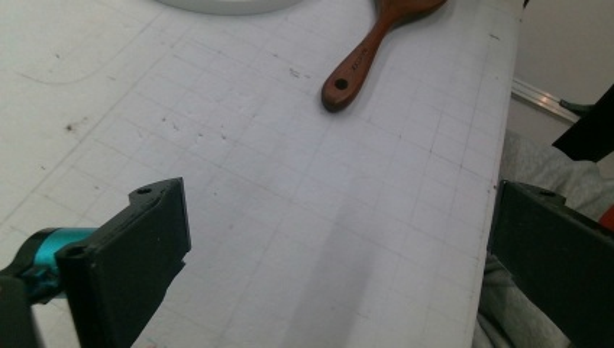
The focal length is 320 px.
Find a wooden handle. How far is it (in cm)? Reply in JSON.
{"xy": [342, 86], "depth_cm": 22.3}
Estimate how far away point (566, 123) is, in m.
0.991
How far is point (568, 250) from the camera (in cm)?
7.2
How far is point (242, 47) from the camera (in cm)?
23.3
